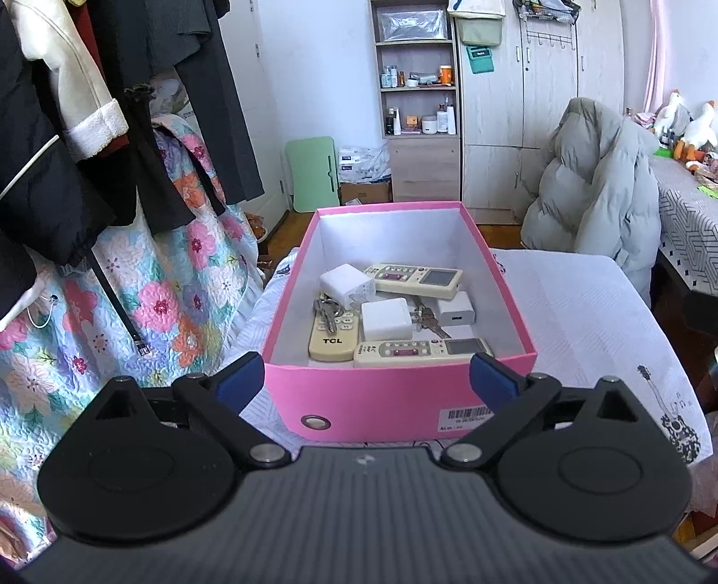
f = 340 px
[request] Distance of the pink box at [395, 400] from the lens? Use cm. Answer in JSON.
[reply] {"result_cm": 23.1}
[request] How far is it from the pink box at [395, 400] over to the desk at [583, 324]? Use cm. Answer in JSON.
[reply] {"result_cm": 30.5}
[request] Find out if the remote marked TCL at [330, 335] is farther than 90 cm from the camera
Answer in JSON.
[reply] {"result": false}
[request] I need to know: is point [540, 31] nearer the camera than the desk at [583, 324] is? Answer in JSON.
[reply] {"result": false}
